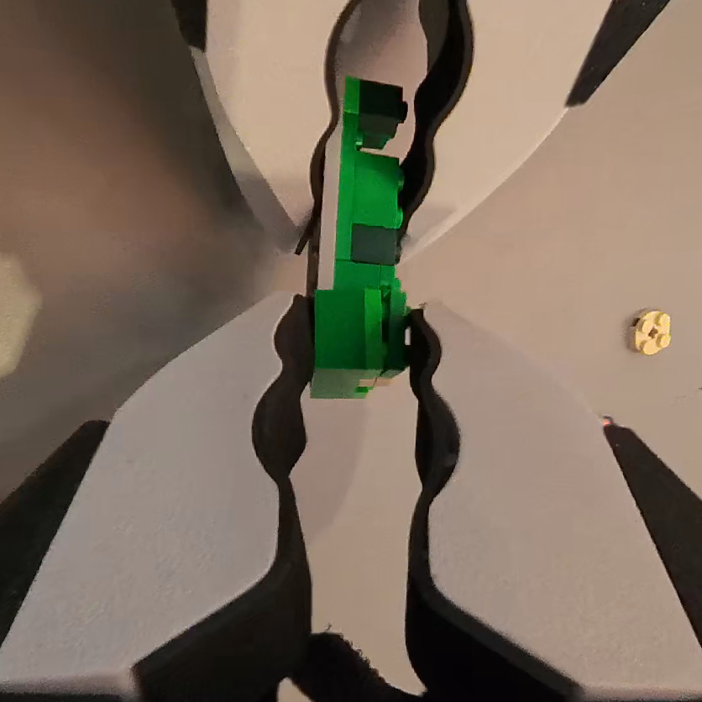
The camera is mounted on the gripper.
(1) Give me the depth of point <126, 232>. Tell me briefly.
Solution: It's 6.6 inches away.
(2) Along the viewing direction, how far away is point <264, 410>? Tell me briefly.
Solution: 3.8 inches.
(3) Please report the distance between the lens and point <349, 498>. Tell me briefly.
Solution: Roughly 8.3 inches from the viewpoint.
